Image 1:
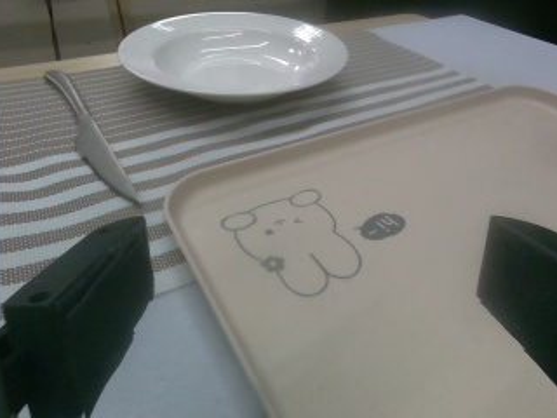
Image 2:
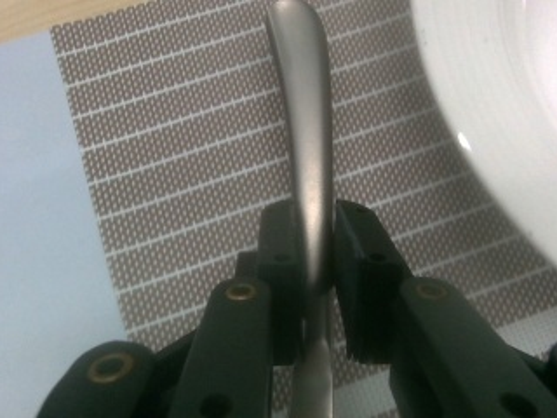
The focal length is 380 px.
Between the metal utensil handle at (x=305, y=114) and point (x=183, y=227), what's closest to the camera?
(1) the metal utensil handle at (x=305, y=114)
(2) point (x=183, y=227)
1
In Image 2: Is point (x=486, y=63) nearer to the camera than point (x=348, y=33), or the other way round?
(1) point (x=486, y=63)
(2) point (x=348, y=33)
1
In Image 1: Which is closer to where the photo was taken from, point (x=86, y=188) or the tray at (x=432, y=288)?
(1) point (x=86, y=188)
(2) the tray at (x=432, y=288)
2
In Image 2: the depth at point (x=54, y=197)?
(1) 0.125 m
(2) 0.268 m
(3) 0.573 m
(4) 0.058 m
1
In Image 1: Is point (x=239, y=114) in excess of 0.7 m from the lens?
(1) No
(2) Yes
1
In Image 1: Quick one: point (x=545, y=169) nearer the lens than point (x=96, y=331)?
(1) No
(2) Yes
1
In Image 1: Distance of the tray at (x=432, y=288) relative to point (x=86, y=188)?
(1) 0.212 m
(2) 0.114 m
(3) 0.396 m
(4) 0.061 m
1
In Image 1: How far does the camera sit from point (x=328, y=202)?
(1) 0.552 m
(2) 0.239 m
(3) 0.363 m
2
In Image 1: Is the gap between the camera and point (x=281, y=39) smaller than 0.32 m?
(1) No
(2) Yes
1
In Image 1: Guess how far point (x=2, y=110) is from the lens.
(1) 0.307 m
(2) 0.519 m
1
